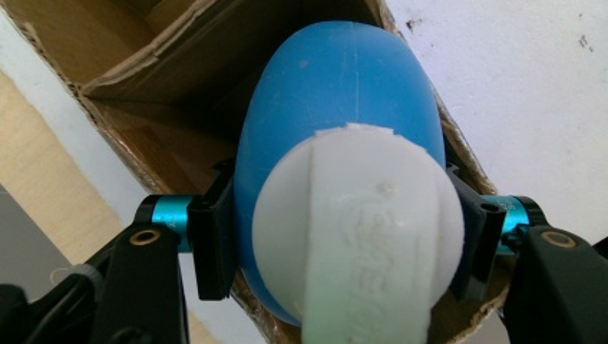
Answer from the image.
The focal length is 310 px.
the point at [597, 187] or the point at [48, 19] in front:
The point at [48, 19].
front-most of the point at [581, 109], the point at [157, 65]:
The point at [157, 65].
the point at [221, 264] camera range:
7.9cm.
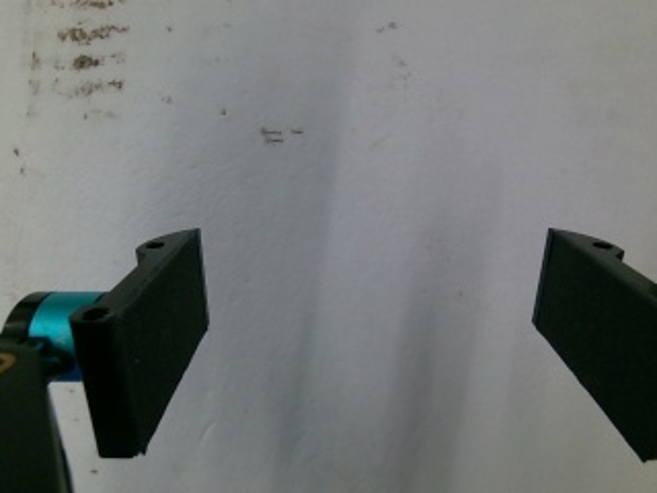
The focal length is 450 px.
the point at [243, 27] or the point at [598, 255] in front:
The point at [598, 255].
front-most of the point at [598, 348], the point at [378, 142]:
The point at [598, 348].
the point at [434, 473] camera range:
15.9cm.
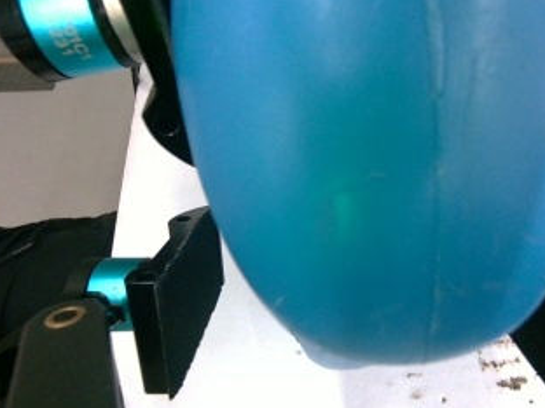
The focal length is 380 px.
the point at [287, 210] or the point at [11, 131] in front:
The point at [287, 210].
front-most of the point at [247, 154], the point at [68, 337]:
The point at [247, 154].
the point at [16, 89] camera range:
110.2cm.
